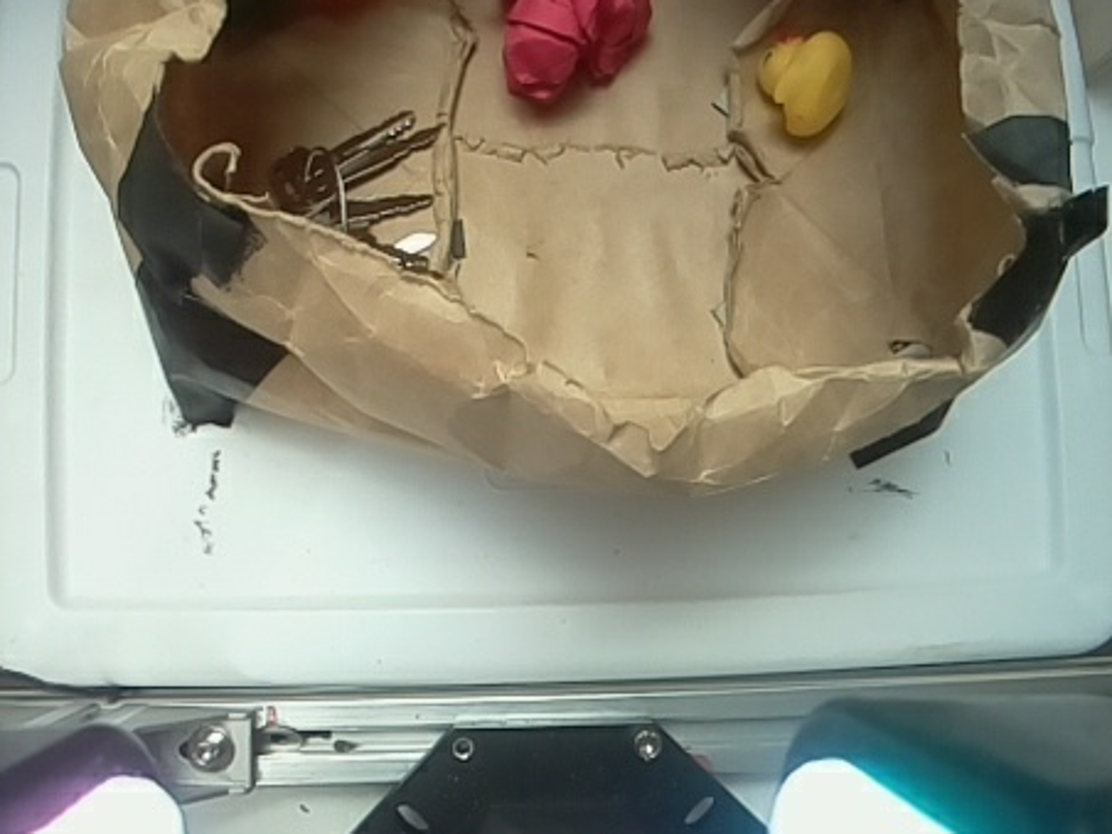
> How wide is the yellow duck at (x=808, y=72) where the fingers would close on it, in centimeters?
Maybe 3.0 centimeters.
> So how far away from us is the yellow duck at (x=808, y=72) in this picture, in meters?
Looks like 0.268 meters.
